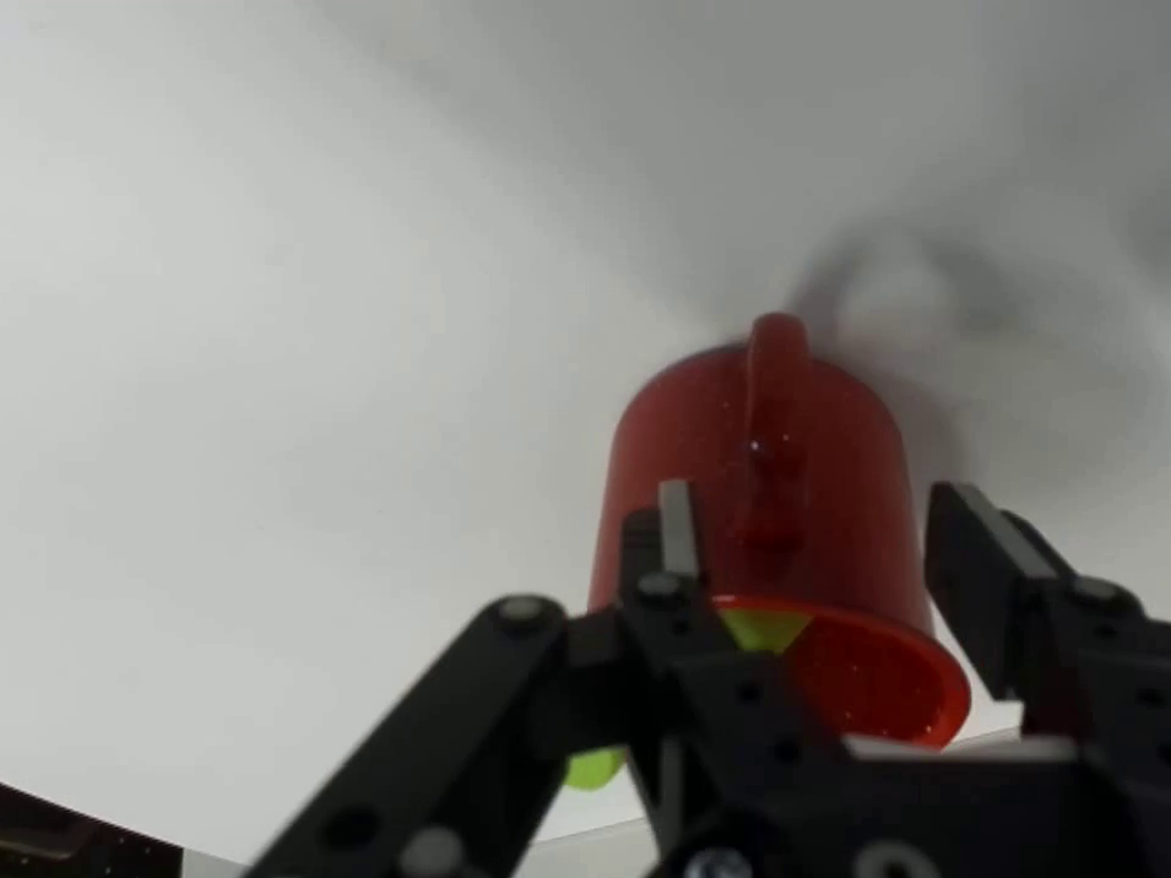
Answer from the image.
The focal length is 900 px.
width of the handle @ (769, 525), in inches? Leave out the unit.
0.5

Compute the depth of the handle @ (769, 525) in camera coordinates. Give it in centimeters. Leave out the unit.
18.2

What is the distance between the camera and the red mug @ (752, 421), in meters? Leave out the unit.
0.189

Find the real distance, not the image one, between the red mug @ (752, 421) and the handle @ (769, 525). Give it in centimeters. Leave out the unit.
2.3

